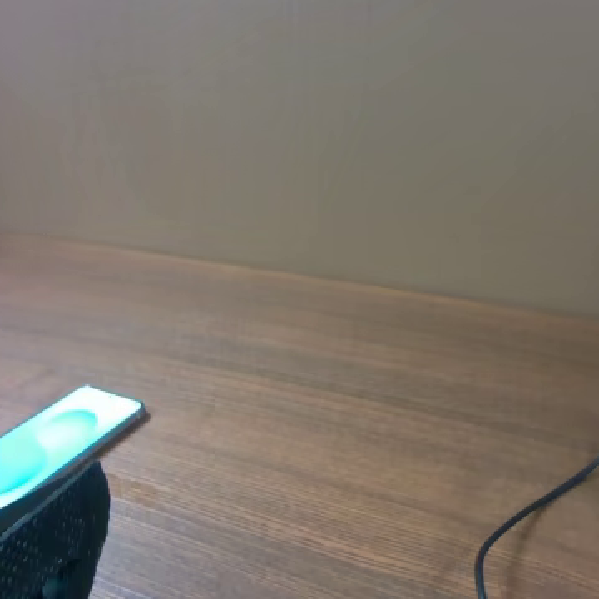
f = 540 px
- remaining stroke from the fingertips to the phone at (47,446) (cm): 21.8
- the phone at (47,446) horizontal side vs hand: left
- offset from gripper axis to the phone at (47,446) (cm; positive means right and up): -22.2, -17.4
